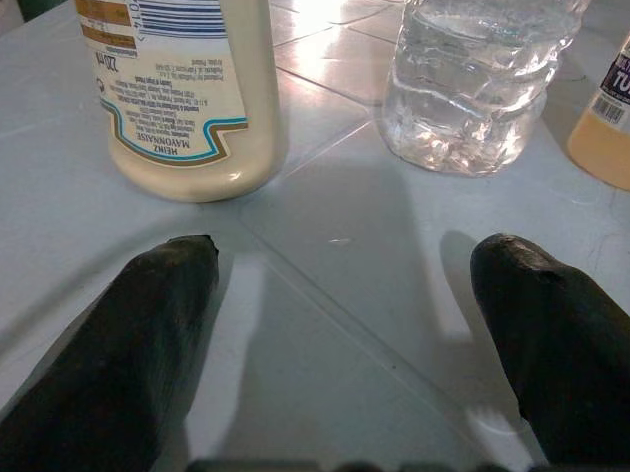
With the spot at <72, 326> set to zero depth, the spot at <142, 63> sits at 3.3 centimeters.
The spot at <252, 121> is at a depth of 11.7 centimeters.
The z-distance from the camera to the spot at <268, 121> is 12.1 centimeters.
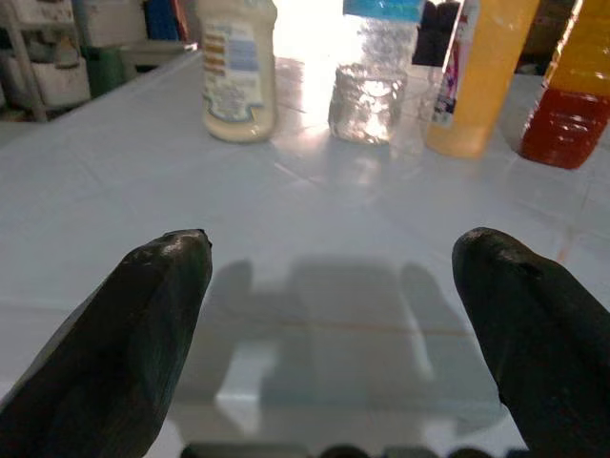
The spot at <183, 204> is at a depth of 21.2 centimeters.
The z-distance from the camera to the spot at <458, 106> is 29.6 centimeters.
